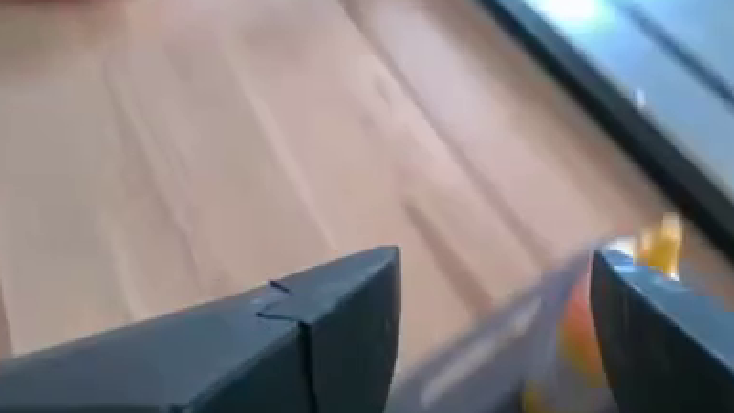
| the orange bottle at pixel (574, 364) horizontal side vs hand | right |
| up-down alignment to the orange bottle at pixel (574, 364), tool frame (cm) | down 8.3 |
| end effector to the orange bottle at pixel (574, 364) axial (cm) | 8.0 |
